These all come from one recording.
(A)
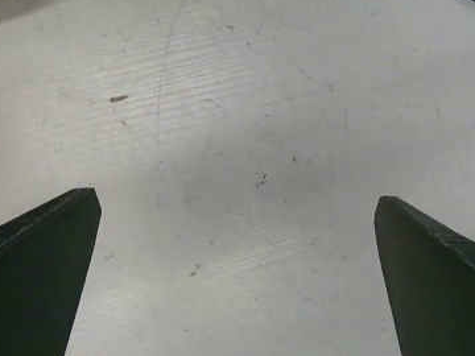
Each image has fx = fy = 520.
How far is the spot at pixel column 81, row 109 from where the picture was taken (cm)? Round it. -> about 35 cm
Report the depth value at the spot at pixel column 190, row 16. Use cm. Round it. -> about 35 cm
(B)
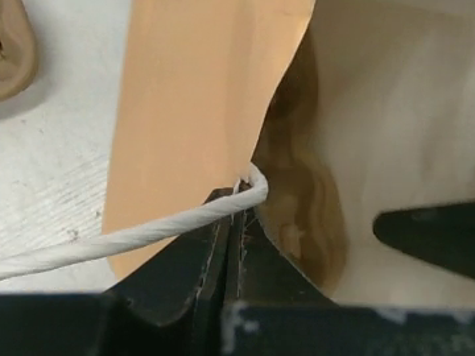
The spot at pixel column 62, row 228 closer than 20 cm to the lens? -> nope
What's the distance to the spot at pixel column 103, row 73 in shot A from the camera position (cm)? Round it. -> about 35 cm
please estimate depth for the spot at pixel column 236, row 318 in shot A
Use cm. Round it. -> about 38 cm
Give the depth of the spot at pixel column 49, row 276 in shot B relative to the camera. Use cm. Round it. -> about 43 cm
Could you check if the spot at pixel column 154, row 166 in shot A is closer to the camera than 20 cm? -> nope
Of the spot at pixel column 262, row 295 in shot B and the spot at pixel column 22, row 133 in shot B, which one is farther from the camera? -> the spot at pixel column 22, row 133 in shot B
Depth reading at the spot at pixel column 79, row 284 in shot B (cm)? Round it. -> about 44 cm
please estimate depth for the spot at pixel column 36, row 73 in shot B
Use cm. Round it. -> about 40 cm
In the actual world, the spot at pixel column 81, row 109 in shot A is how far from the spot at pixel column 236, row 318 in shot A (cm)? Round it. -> about 18 cm
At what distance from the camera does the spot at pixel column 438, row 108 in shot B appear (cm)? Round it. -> about 23 cm
